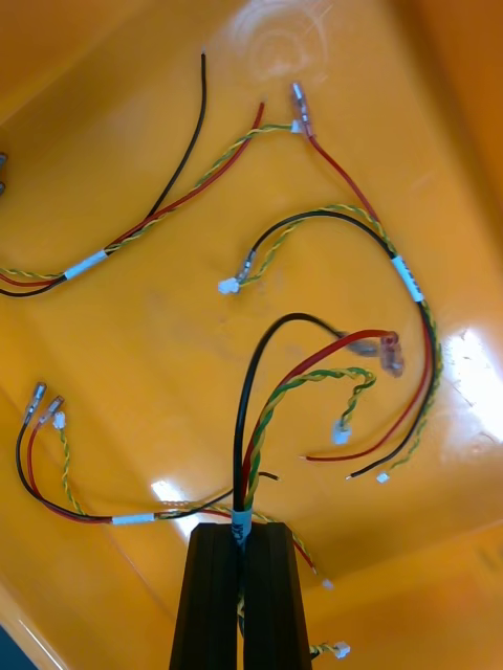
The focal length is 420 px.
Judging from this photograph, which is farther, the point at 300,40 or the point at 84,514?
the point at 84,514

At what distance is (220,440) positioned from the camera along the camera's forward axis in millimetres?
226

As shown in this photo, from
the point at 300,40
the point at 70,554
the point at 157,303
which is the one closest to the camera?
the point at 300,40

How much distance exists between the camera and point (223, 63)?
17.3 cm

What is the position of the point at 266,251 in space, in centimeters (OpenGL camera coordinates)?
(1.1, 3.9, -19.3)

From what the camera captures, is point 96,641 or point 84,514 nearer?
point 96,641

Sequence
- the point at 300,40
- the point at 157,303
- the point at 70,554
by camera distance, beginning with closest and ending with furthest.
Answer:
the point at 300,40 < the point at 157,303 < the point at 70,554

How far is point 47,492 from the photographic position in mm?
234

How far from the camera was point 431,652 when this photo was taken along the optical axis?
19.0cm

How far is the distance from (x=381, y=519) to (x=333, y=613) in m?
0.060

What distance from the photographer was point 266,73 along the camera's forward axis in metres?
0.172

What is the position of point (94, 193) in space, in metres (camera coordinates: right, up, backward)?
(-0.070, 0.067, -0.195)

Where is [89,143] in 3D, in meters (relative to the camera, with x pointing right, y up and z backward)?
(-0.070, 0.088, -0.189)

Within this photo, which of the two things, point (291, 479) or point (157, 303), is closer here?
point (157, 303)

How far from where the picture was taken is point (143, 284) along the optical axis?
0.671 feet

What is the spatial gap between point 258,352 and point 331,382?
0.132 ft

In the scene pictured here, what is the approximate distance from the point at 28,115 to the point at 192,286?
10.8 centimetres

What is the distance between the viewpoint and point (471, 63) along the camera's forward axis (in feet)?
0.503

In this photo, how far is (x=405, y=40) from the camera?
0.536 ft

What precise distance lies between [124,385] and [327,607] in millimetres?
171

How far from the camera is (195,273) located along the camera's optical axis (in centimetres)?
20.0

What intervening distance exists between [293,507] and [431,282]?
0.141m

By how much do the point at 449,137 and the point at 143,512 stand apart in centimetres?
24.9
